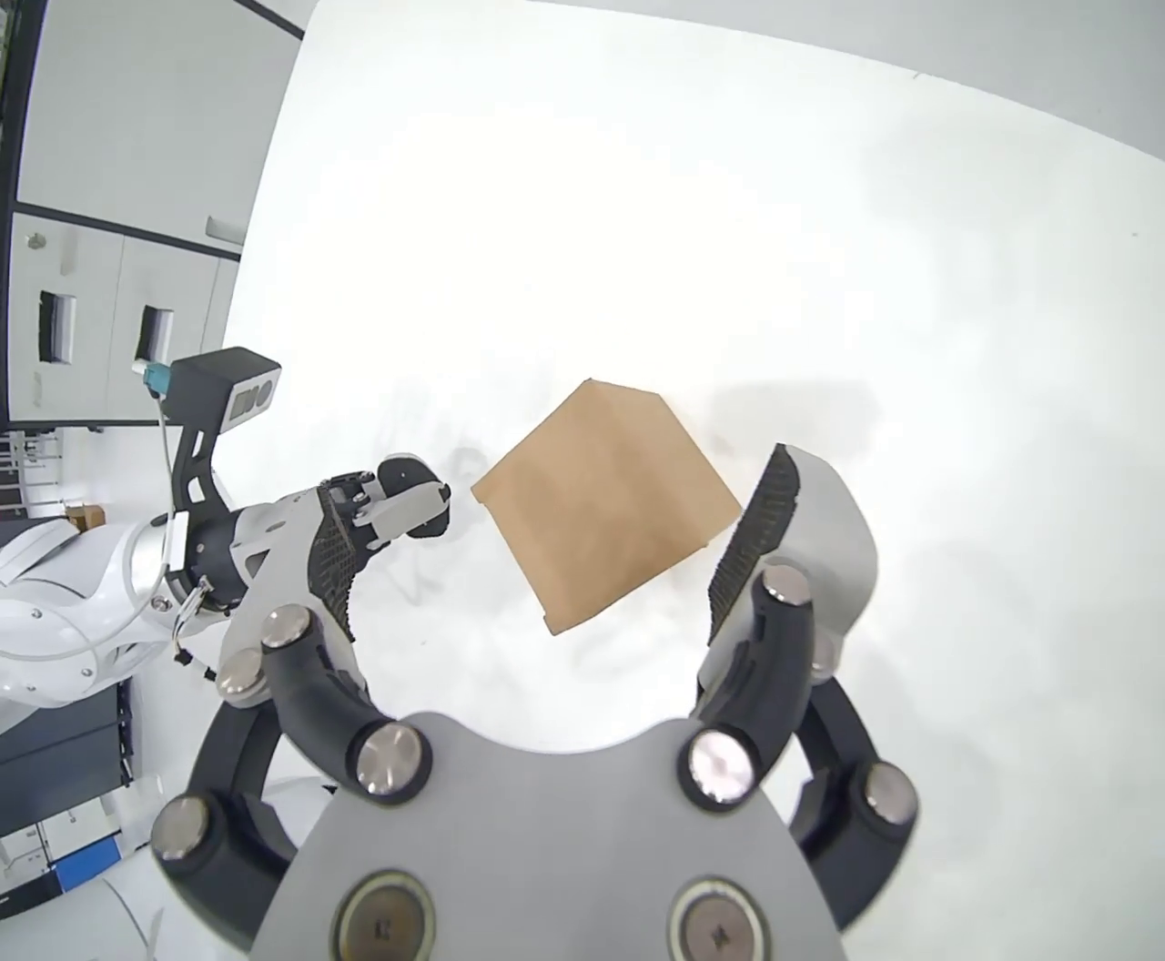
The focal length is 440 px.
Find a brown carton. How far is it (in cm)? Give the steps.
Location: (608, 491)
Edge pixels: (549, 416), (651, 578)
Apparent size = √((651 − 549)² + (578 − 416)²) = 191 px
Real size ≈ 7.9 cm
Distance from the camera = focal length × real size / apparent size = 440 × 7.9 / 191 = 18.2 cm
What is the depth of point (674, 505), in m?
0.162
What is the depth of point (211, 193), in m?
0.646
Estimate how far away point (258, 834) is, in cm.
6.3
